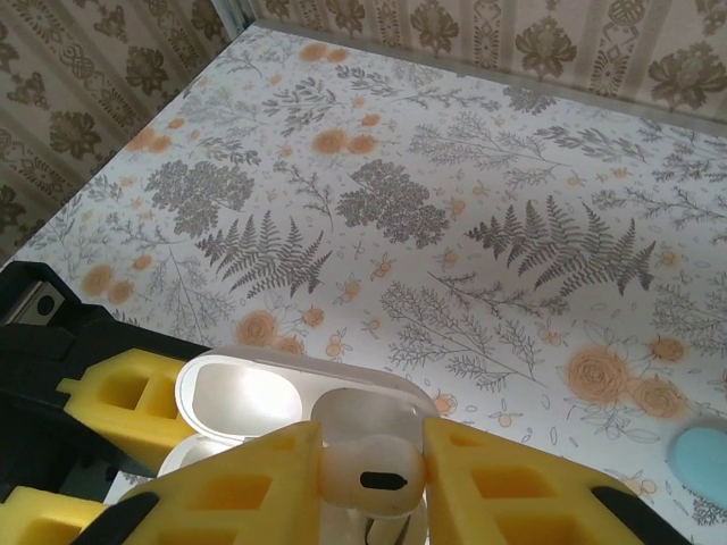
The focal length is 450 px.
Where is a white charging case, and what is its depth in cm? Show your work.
Location: (239, 394)
Opposite edges: (179, 412), (419, 388)
Apparent size = √((419 − 179)² + (412 − 388)²) = 241 px
Physical size ≈ 5.4 cm
Depth = focal length × physical size / apparent size = 450 × 5.4 / 241 = 10.1 cm
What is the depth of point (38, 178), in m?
0.60
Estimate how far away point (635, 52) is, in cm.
43.7
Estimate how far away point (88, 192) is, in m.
0.57
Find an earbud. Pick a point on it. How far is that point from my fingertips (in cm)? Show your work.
Where the fingertips would meet: at (372, 441), depth ≈ 9.3 cm
Earbud: at (375, 474), depth ≈ 8.0 cm
Ahead = object depth − fingertip depth = 8.0 − 9.3 = -1.3 cm
Right of the fingertips ≈ 0.0 cm
Down from the fingertips ≈ 0.1 cm
Total distance = √(ahead² + right² + down²) = √((-1.3)² + 0.0² + 0.1²) = 1.3 cm
